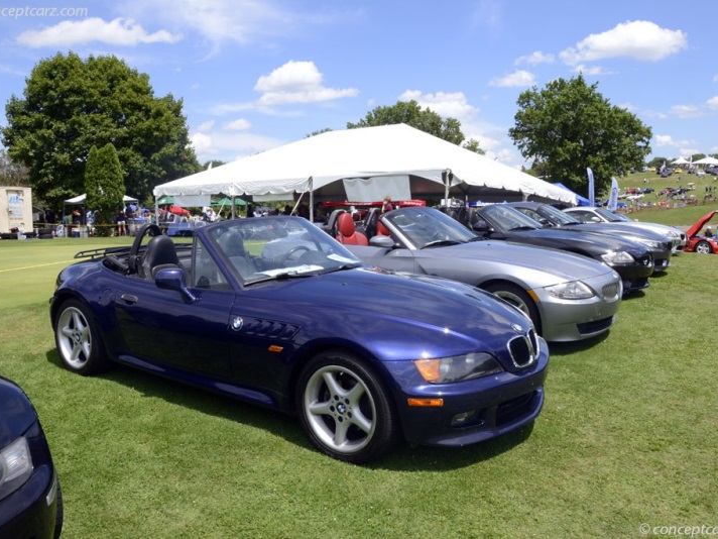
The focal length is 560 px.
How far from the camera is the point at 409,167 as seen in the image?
1322 cm

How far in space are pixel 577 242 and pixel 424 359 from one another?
597cm

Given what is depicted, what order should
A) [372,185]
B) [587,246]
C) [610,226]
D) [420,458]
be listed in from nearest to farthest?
[420,458], [587,246], [610,226], [372,185]

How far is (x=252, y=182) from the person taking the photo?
1480cm

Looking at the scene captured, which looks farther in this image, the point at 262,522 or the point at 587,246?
the point at 587,246

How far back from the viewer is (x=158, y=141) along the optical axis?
41416mm

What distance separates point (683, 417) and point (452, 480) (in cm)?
194

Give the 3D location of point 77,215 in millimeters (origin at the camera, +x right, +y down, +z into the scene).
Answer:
(-18620, -3563, 37420)

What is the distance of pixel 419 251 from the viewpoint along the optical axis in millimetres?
6049

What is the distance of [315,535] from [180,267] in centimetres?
257

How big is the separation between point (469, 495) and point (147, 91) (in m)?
44.3

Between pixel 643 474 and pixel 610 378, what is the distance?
1.72 meters

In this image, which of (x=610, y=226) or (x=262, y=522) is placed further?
(x=610, y=226)

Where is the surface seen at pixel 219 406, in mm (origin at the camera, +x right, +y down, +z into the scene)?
(-1011, 990, 4091)

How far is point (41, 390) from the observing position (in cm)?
450

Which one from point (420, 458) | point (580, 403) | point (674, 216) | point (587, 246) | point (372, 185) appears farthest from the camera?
point (674, 216)

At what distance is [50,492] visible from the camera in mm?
2083

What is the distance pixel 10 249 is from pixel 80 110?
20.6 metres

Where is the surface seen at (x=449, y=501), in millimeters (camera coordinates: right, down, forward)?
(448, 1148, 2791)

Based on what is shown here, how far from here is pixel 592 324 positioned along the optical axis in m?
5.42

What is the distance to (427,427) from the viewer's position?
292cm

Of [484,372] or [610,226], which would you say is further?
[610,226]

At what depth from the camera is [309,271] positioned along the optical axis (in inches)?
158
